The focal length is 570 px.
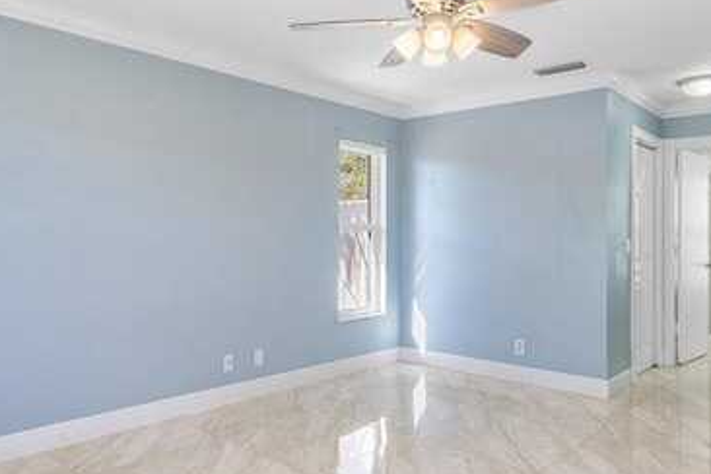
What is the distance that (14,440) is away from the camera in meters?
3.11

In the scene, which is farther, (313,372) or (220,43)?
(313,372)

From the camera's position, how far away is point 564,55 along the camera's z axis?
13.3 feet

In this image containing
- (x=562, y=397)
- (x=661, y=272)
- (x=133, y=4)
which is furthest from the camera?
(x=661, y=272)

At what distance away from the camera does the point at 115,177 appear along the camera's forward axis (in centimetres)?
355

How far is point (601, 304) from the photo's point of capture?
15.1 feet

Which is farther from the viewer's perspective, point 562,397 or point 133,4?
point 562,397

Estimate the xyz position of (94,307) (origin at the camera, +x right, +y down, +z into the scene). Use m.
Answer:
(-1.61, 0.44, 3.44)

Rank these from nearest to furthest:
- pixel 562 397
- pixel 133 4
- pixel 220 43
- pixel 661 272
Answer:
1. pixel 133 4
2. pixel 220 43
3. pixel 562 397
4. pixel 661 272

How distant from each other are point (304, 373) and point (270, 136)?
198 centimetres

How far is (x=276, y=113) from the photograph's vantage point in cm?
457

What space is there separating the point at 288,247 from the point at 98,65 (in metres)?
1.96

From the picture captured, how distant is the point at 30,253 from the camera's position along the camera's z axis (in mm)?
3167

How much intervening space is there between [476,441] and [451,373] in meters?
1.70

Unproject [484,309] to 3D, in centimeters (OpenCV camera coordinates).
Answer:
(116, 66, 523)

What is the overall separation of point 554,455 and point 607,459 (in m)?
0.29

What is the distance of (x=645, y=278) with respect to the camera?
5.47 meters

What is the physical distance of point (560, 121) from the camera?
4.83m

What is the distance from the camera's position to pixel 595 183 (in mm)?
4655

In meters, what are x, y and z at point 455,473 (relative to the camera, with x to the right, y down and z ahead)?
(0.53, 1.27, 3.11)

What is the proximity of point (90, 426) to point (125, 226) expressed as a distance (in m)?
1.25

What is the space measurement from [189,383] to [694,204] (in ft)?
17.0

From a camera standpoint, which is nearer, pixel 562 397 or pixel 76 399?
pixel 76 399
